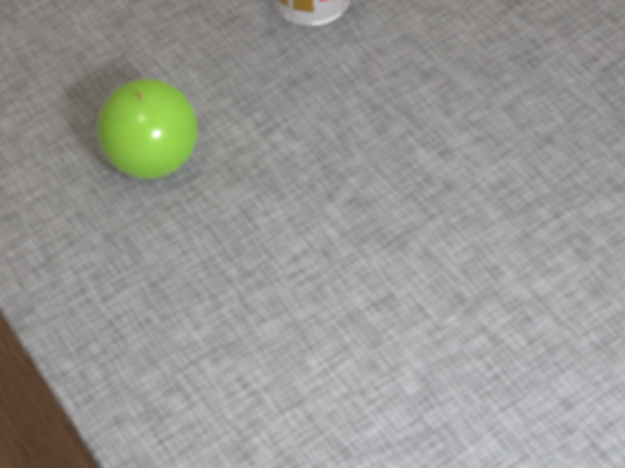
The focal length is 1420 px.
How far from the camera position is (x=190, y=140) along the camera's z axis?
3.774 ft

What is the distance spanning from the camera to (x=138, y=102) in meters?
1.133

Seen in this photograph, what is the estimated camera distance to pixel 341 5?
1.259 meters

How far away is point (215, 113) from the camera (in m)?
1.220

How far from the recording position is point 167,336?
110.1 centimetres

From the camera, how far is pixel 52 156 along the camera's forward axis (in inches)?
47.28

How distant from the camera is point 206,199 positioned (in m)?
1.170
